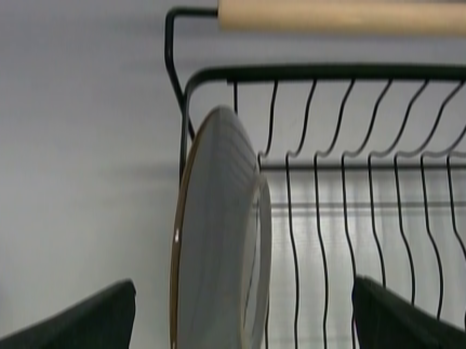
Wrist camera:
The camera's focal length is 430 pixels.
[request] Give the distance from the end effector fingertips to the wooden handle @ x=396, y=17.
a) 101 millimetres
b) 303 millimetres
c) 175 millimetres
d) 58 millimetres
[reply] c) 175 millimetres
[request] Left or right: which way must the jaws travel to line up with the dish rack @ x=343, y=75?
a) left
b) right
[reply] b) right
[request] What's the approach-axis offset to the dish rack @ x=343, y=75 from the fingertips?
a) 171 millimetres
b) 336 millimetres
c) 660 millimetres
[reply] a) 171 millimetres
